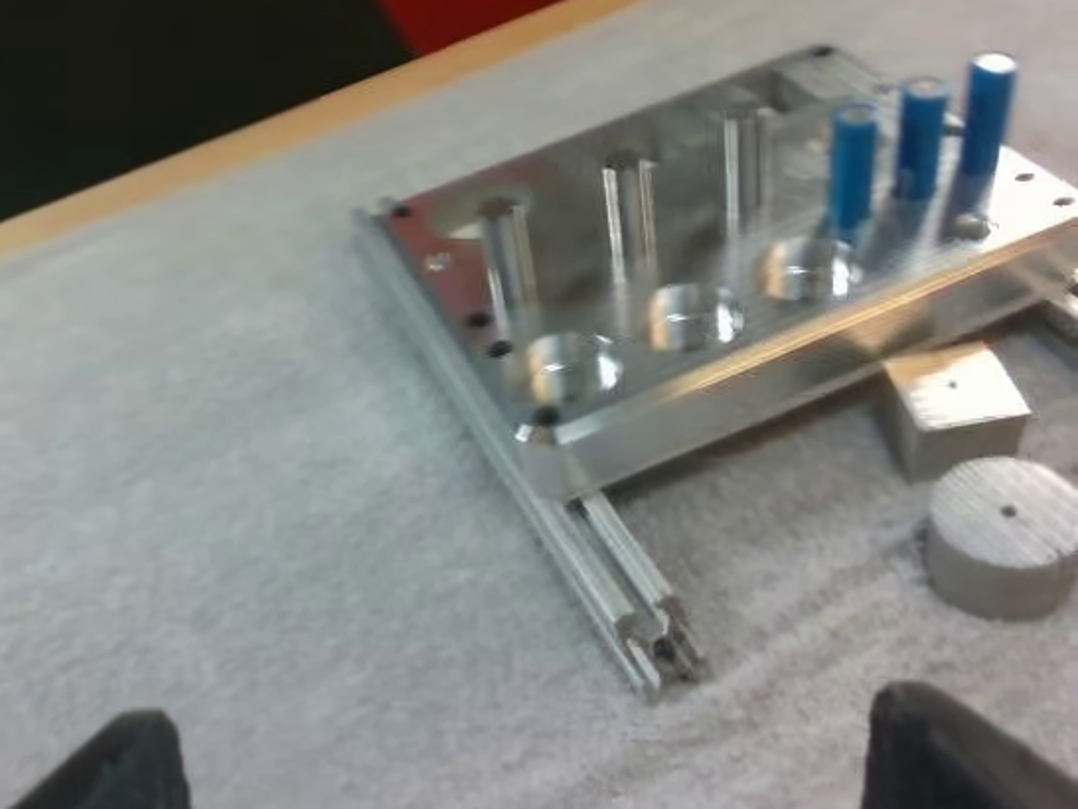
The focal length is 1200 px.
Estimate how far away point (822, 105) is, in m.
0.558
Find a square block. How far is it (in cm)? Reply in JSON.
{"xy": [956, 409], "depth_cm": 44.3}
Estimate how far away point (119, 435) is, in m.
0.565
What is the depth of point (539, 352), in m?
0.466
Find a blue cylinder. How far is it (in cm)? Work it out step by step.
Pixel: (992, 70)
Opposite edges: (982, 174), (994, 54)
Apparent size = √((994 - 982)² + (174 - 54)²) = 121 px
Actual size ≈ 4.8 cm
Distance = focal length × actual size / apparent size = 1200 × 4.8 / 121 = 47.6 cm
